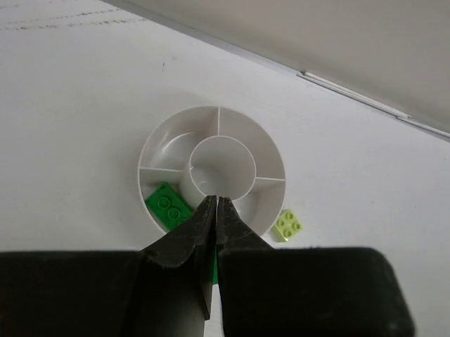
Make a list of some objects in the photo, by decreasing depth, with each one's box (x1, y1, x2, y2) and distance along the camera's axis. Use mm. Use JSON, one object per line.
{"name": "green toy brick", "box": [273, 209, 302, 242], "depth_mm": 357}
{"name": "green toy brick", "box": [145, 183, 192, 231], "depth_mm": 288}
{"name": "white round divided tray", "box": [138, 107, 285, 235], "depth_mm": 269}

